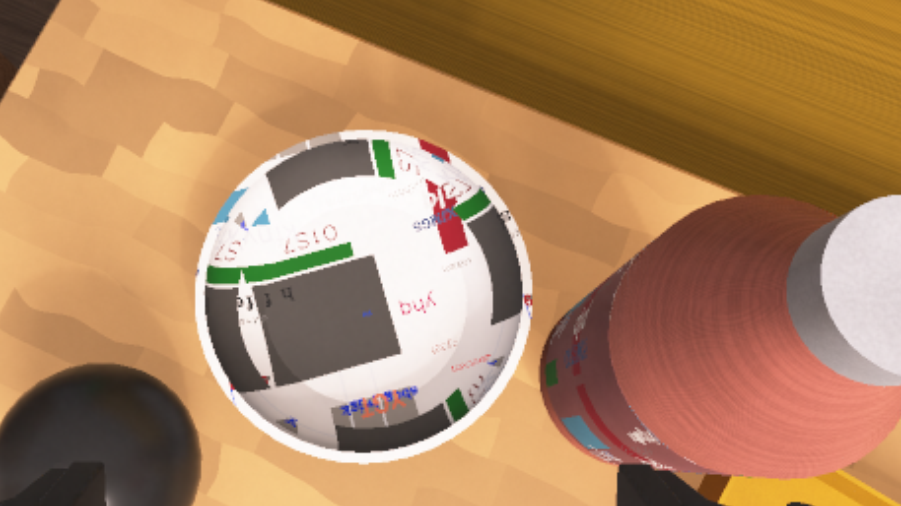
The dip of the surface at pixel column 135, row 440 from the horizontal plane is 39 degrees.
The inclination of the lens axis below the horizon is 77 degrees.
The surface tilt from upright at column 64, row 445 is 80 degrees.
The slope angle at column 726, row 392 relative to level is 63 degrees.
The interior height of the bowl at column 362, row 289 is 2.5 centimetres.
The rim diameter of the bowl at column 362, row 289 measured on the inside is 10.9 centimetres.
